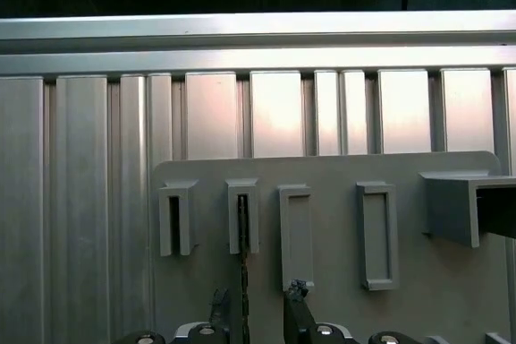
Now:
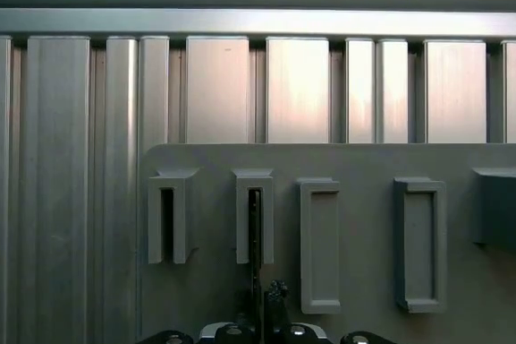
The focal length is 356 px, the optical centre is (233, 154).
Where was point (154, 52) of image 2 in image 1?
[159, 86]
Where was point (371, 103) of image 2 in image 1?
[336, 122]
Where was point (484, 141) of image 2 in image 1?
[428, 151]
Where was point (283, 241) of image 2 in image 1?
[268, 236]
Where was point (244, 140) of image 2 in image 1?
[234, 155]
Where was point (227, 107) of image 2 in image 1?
[220, 129]
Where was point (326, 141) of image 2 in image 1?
[301, 154]
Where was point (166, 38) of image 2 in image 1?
[169, 74]
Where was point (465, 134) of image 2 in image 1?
[414, 145]
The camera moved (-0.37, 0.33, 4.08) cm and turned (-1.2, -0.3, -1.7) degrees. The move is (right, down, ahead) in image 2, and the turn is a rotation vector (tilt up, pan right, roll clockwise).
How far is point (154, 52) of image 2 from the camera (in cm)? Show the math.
In image 1: (159, 86)
Lens distortion: small
With the camera's turn undone = (159, 86) rotated by (1.2, 0.3, 1.7) degrees = (163, 76)
Disparity in y = 76 − 52 = 24 px
Pixels from centre = 76 − 154 = -78 px
Depth = (focal length × move down − pixels from centre × move ahead) / disparity = (356 × 0.33 − (-78) × 4.08) / 24 = (117.48 − (-318.24)) / 24 = 435.72 / 24 = 18.2 cm
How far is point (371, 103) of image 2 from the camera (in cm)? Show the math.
In image 1: (336, 122)
Lens distortion: small
With the camera's turn undone = (336, 122) rotated by (1.2, 0.3, 1.7) degrees = (339, 118)
Disparity in x = 339 − 371 = -32 px
Pixels from centre = 339 − 233 = 106 px
Depth = (focal length × move right − pixels from centre × move ahead) / disparity = (356 × (-0.37) − 106 × 4.08) / (-32) = (-131.72 − 432.48) / (-32) = -564.2 / (-32) = 17.6 cm
